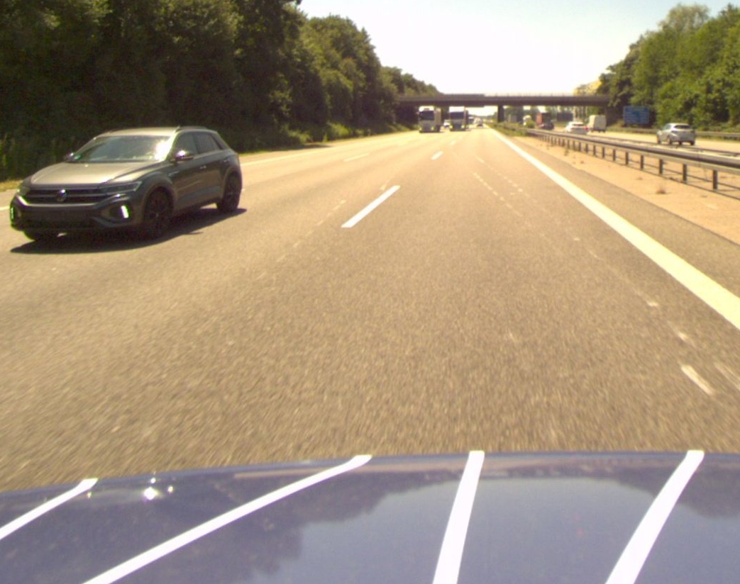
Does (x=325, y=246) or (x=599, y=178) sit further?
(x=599, y=178)

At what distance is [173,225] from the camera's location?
10.0 metres

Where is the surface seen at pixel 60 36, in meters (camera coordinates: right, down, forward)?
(-11.84, -10.00, 25.76)

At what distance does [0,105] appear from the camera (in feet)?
90.1

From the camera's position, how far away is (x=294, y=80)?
5965cm

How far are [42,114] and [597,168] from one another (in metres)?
23.9

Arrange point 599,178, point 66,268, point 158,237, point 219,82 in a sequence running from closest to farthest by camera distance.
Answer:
point 66,268, point 158,237, point 599,178, point 219,82

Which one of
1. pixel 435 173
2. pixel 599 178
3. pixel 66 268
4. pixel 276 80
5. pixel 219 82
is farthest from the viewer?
pixel 276 80

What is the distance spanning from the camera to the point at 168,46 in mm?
34791

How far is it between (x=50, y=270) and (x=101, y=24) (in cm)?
2546

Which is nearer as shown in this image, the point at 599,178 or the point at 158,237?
the point at 158,237

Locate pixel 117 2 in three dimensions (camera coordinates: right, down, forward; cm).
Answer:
(-1218, -1410, 3149)

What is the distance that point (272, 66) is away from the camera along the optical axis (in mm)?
49962

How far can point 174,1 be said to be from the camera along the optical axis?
34825 mm

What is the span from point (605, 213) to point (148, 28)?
98.1 feet

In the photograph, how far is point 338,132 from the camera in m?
66.0

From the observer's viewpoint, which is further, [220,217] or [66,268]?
[220,217]

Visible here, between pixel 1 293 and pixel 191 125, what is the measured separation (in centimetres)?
3221

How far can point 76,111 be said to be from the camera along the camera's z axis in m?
30.4

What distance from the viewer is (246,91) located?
45.8 meters

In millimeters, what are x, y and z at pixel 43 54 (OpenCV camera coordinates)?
(-11975, -8961, 25015)

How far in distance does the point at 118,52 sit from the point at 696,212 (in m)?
29.7

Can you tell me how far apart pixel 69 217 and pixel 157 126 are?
28.0 metres
